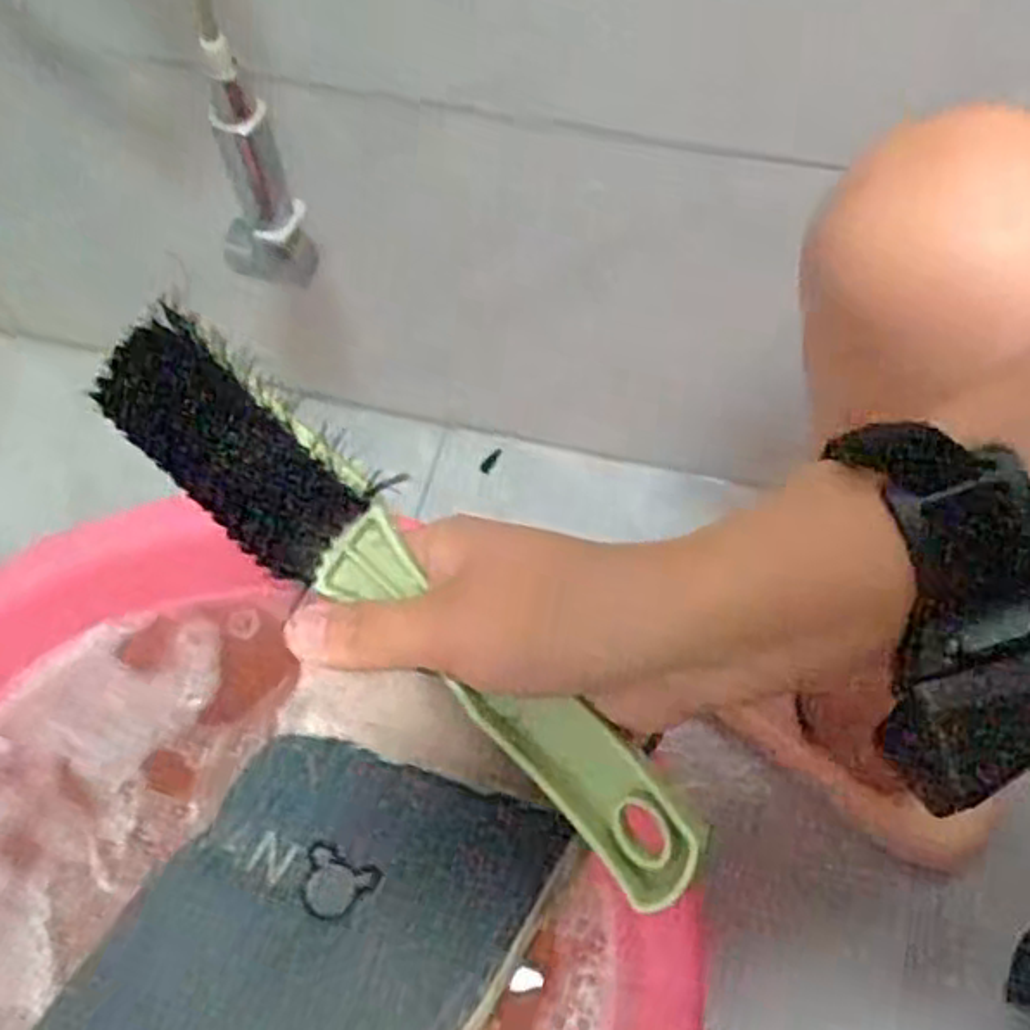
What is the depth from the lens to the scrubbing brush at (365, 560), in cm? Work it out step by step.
Opposite edges: (123, 343), (699, 866)
Real span parallel to the image plane ~ 22.5 cm
Span in the image = sqrt((699 - 123)**2 + (866 - 343)**2) = 778 px
Focal length ~ 1060 px
Distance from the camera = focal length * real span / span in the image = 1060 * 22.5 / 778 = 30.7 cm
